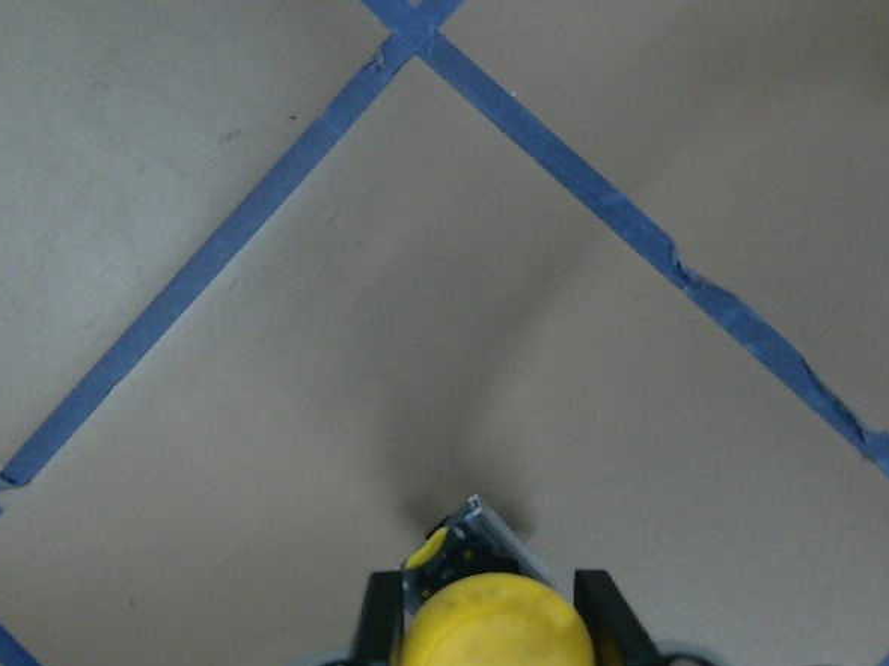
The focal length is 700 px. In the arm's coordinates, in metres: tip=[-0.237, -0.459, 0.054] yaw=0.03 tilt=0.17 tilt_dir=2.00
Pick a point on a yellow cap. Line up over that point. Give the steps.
Yellow cap: pixel (494, 656)
Going straight down, the gripper lands at: (488, 613)
Error right in the picture ≈ 0.001 m
Error up in the picture ≈ -0.002 m
Picture right, in the arm's axes = (cos(yaw), sin(yaw)) = (cos(0.03), sin(0.03)) = (1.000, 0.030)
Picture up, in the arm's axes = (-sin(yaw), cos(yaw)) = (-0.030, 1.000)
Move = error right × picture right + error up × picture up = 0.001 × (1.000, 0.030) + (-0.002) × (-0.030, 1.000) = (0.001, -0.002) m
Target = tip + move = (-0.237, -0.459) + (0.001, -0.002) = (-0.236, -0.461) m
Length of the move = √(0.001² + (-0.002)²) = 0.002 m
Already lined up (within 0.02 m)? 0.002 < 0.02, so yes
